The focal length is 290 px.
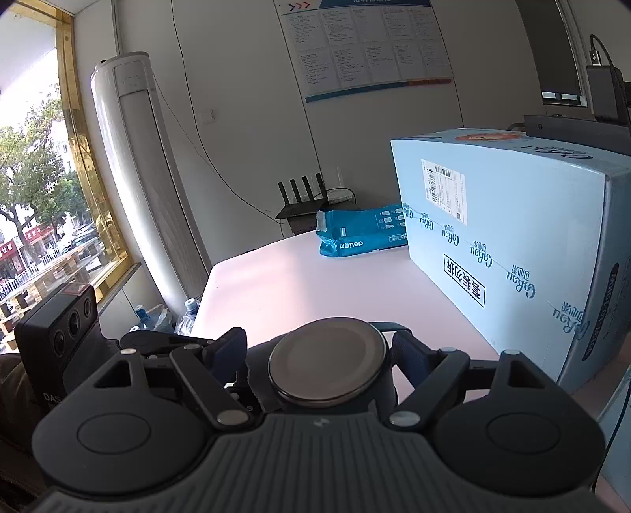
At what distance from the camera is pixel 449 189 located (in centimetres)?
38.6

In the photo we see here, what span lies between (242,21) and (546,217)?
2.038 m

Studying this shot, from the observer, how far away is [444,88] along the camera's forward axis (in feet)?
5.847

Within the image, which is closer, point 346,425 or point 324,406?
point 346,425

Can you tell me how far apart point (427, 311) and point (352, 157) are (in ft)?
5.237

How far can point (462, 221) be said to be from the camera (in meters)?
0.376

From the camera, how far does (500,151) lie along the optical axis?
243mm

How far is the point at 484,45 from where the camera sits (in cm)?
165.5

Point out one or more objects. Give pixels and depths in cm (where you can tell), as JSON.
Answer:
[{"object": "worktop", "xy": [315, 284], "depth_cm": 66.6}, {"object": "flask", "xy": [327, 362]}]

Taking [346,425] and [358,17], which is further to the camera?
[358,17]

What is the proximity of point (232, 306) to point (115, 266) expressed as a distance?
1.466 meters

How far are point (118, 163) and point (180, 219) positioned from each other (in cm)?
46.8

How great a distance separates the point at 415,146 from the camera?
44.4 centimetres

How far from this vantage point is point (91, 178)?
5.071 feet

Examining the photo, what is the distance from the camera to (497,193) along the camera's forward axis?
0.274 metres

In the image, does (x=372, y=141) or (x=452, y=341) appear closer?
(x=452, y=341)

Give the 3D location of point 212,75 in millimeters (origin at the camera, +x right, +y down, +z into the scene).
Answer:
(-673, -1175, 1492)

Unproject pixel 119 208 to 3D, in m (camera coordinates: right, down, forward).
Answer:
(-1.428, -0.381, 1.721)
